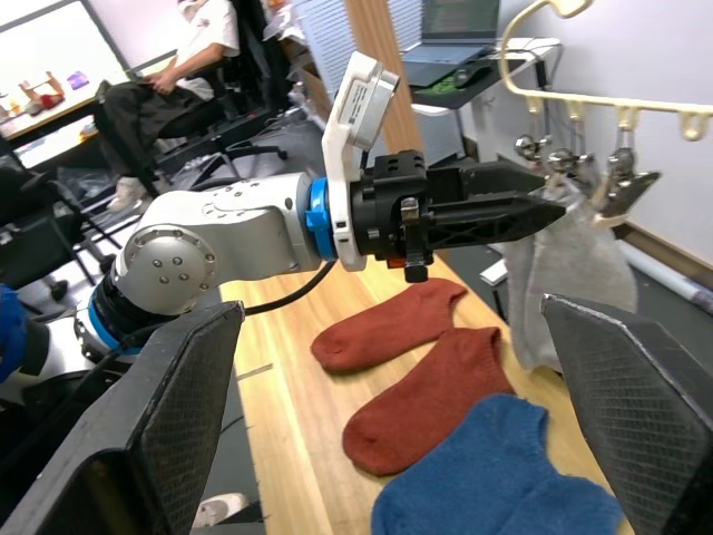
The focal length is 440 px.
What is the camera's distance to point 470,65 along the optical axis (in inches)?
44.81

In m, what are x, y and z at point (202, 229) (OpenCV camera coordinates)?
(-0.094, -0.021, 0.258)

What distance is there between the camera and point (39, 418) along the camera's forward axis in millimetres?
278

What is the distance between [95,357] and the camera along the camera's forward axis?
11.86 inches

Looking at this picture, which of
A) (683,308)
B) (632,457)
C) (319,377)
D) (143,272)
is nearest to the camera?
(632,457)

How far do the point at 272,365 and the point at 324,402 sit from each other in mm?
99

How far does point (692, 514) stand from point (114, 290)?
305 millimetres

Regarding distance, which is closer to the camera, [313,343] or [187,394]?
[187,394]

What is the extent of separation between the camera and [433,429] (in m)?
0.387

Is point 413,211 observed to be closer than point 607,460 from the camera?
No

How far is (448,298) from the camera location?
0.507 metres

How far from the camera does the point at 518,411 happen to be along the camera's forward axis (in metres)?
0.370

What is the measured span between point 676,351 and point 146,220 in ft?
0.889

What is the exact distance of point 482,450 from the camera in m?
0.357

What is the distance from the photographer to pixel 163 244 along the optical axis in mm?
259

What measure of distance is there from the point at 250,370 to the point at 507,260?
1.099 ft

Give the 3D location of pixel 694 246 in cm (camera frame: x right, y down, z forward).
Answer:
(84.9, -4.7, 109.0)
